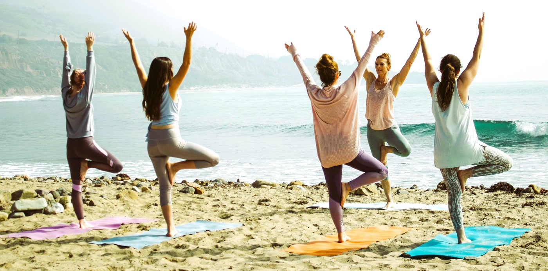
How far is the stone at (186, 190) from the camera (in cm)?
796.1
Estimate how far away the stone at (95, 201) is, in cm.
677.0
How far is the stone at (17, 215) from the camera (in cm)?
595.3
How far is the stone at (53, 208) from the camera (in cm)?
625.4
